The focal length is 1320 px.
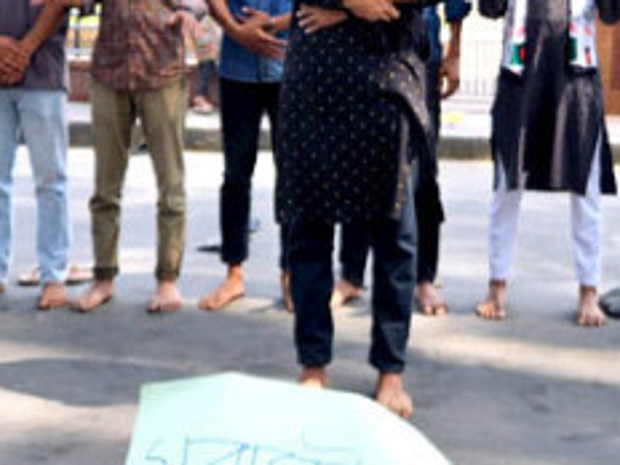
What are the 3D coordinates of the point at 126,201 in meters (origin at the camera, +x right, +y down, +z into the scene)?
(-1.27, -0.22, 9.36)

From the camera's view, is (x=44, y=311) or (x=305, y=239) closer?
(x=305, y=239)

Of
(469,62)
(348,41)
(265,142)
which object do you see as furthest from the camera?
(469,62)

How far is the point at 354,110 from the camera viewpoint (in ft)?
13.5

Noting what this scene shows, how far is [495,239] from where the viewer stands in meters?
5.78

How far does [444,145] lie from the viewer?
1384 centimetres

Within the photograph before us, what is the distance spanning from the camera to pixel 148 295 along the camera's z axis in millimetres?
6157

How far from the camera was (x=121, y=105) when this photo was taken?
5.83 m

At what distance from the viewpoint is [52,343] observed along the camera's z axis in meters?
5.21

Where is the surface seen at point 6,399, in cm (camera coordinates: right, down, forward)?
(-99, 55, 448)

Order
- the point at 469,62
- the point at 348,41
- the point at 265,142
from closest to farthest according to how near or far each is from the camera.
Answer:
the point at 348,41
the point at 265,142
the point at 469,62

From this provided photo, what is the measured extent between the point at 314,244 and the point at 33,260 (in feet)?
10.6

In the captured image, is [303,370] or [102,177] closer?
[303,370]

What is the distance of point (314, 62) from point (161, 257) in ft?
6.45

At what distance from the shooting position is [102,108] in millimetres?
5841

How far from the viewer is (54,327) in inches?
215

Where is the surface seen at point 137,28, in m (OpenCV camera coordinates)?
(-0.73, -0.87, 5.65)

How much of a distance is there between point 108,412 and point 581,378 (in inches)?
66.5

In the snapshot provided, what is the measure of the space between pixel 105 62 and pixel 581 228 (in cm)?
216

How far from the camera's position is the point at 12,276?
21.7ft

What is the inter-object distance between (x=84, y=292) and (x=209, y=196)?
386 centimetres

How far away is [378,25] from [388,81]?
0.18 m
